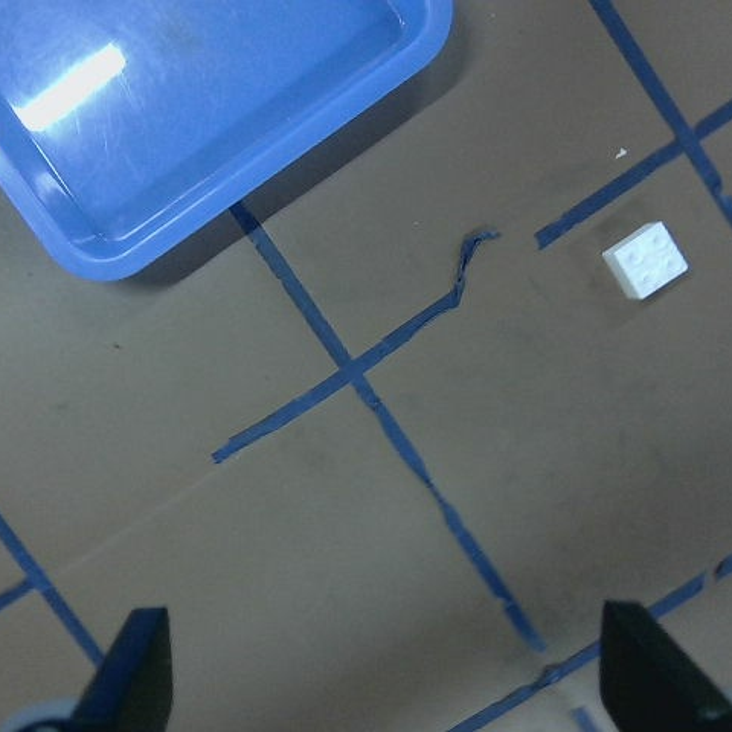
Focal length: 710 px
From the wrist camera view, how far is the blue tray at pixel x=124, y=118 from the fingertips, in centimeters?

35.0 cm

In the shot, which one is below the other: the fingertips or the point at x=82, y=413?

the fingertips

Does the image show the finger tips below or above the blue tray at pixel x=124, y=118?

below

